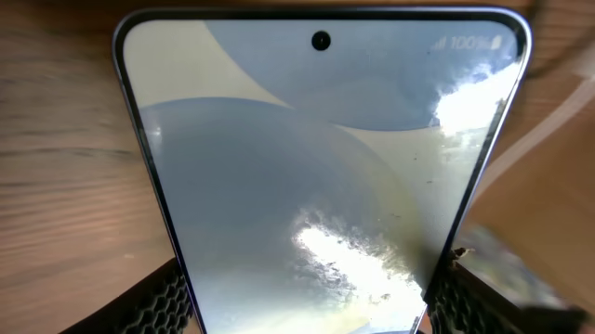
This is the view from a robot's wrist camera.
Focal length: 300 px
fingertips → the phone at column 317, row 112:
5.5 centimeters
